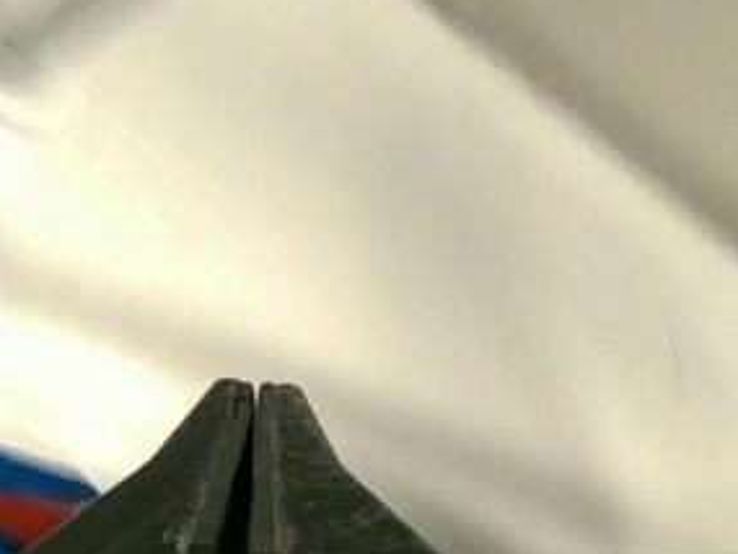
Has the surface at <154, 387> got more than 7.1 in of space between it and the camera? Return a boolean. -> True
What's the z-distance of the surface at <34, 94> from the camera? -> Looks like 41.7 cm.
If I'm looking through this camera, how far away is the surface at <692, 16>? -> Somewhere near 65.5 cm.
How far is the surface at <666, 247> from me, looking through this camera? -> Around 75.8 cm.
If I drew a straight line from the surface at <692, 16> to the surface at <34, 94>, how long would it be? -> Around 42.7 cm, point to point.
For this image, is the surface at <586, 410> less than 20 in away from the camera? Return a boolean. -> False
